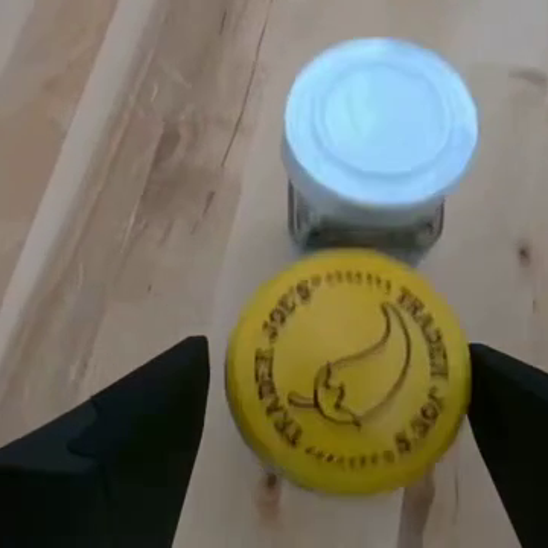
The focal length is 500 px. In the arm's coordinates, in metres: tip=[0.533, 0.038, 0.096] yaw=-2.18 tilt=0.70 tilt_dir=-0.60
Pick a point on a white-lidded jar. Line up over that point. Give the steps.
White-lidded jar: at (381, 125)
Going straight down, the gripper lands at: (338, 362)
Gap right in the picture ≈ 0.010 m
Gap up in the picture ≈ 0.051 m
Picture right, in the arm's axes = (cos(yaw), sin(yaw)) = (cos(-2.18), sin(-2.18)) = (-0.572, -0.820)
Picture up, in the arm's axes = (-sin(yaw), cos(yaw)) = (0.820, -0.572)
Move = gap right × picture right + gap up × picture up = 0.010 × (-0.572, -0.820) + 0.051 × (0.820, -0.572) = (0.036, -0.037) m
Goal = tip + move = (0.533, 0.038) + (0.036, -0.037) = (0.569, 0.001) m
Length of the move = √(0.036² + (-0.037)²) = 0.052 m
Lined up to begin with (within 0.02 m)? 0.052 ≥ 0.02, so no
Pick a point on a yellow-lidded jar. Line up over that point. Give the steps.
Yellow-lidded jar: at (346, 373)
Going straight down, the gripper lands at: (338, 362)
Gap right in the picture ≈ 0.000 m
Gap up in the picture ≈ -0.005 m
Picture right, in the arm's axes = (cos(yaw), sin(yaw)) = (cos(-2.18), sin(-2.18)) = (-0.572, -0.820)
Picture up, in the arm's axes = (-sin(yaw), cos(yaw)) = (0.820, -0.572)
Move = gap right × picture right + gap up × picture up = 0.000 × (-0.572, -0.820) + (-0.005) × (0.820, -0.572) = (-0.004, 0.003) m
Goal = tip + move = (0.533, 0.038) + (-0.004, 0.003) = (0.529, 0.041) m
Length of the move = √((-0.004)² + 0.003²) = 0.005 m
Lined up to begin with (within 0.02 m)? 0.005 < 0.02, so yes
